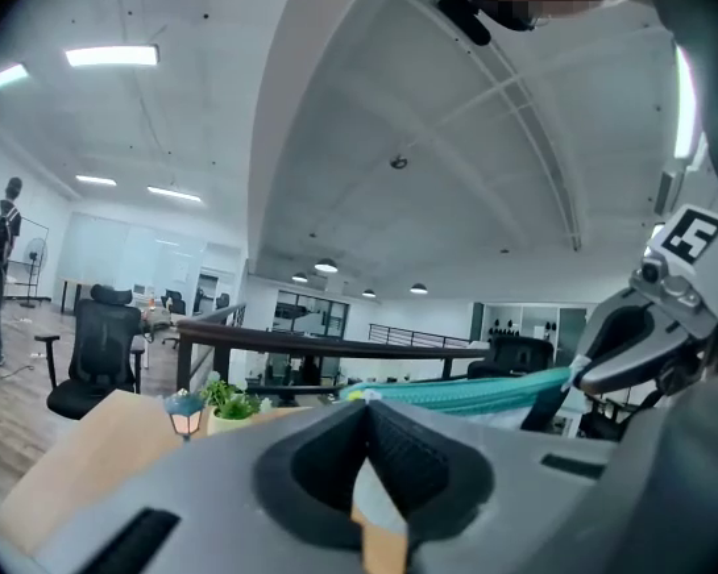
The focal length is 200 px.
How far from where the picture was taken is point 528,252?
14.230 feet

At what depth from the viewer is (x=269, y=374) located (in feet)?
21.57

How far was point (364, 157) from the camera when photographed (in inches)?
106.92

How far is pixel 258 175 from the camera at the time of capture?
1484 millimetres

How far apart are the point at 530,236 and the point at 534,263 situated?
4.278 ft

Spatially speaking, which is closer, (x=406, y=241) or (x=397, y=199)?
(x=397, y=199)

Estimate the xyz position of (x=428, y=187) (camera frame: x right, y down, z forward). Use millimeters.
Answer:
(1164, -1706, 3096)

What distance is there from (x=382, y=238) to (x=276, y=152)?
403.6cm

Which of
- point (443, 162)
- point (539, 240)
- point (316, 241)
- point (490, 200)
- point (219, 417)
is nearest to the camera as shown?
point (219, 417)

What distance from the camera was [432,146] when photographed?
2.32 meters

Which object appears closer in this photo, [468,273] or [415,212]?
[415,212]

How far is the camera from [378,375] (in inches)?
304.63

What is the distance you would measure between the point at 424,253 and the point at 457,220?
1.74 meters

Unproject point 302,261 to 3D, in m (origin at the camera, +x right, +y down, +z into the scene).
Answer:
(-1.959, -0.899, 6.771)

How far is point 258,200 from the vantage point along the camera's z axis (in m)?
1.87

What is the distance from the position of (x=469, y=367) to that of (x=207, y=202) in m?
5.74

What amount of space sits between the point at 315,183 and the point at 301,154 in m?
0.66

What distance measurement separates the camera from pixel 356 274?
24.114 feet

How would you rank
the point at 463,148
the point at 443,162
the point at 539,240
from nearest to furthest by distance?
1. the point at 463,148
2. the point at 443,162
3. the point at 539,240

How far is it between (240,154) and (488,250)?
231.76 inches

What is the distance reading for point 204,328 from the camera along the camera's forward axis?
62.2 cm

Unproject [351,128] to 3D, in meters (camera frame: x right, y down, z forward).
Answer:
(-0.122, -2.087, 2.253)
